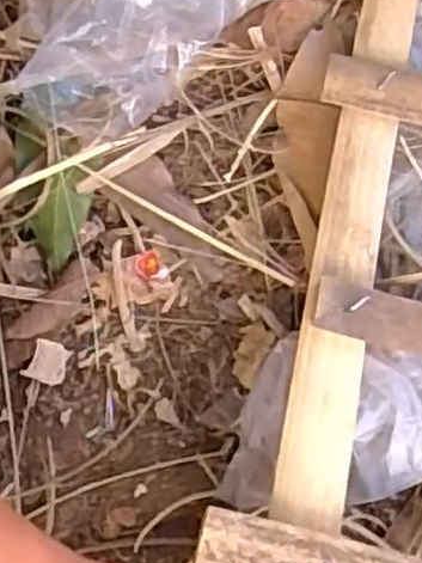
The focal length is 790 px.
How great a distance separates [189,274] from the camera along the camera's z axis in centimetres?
41.8

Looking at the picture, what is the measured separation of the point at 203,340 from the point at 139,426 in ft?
0.17

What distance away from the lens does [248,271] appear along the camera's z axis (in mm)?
416

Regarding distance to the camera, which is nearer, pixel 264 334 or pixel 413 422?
pixel 413 422

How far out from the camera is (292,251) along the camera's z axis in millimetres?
423

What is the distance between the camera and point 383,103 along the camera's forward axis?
39.6cm

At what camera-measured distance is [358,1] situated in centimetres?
43.8

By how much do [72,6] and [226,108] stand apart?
10.0cm

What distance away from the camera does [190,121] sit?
434 mm

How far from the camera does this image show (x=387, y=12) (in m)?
0.42

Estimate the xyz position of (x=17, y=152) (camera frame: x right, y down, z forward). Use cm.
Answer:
(-10.4, -7.0, 42.3)

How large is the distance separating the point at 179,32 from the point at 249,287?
5.66 inches

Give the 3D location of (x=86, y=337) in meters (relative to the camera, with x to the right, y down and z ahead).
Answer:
(-0.063, 0.027, 0.411)

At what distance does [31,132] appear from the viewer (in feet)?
1.37

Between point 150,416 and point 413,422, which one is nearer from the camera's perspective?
point 413,422

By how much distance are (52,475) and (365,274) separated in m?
0.18

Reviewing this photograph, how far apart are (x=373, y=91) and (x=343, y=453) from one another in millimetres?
180

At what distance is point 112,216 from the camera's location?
1.414ft

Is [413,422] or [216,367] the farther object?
[216,367]

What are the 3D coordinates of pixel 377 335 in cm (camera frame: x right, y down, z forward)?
(7.5, 2.4, 35.9)

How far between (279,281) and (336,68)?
0.12 m
